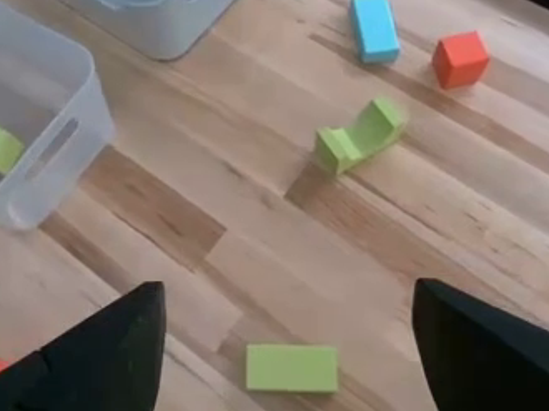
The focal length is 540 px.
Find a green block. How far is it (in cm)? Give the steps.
Pixel: (293, 370)
Edges: (244, 366), (337, 369)
Span in pixels = √((337 − 244)² + (369 − 366)²) = 93 px
Real span ≈ 6.2 cm
Depth = focal length × real span ÷ span in pixels = 540 × 6.2 ÷ 93 = 36.0 cm
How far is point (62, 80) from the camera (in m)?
0.455
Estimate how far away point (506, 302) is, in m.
0.382
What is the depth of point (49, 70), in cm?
45.4
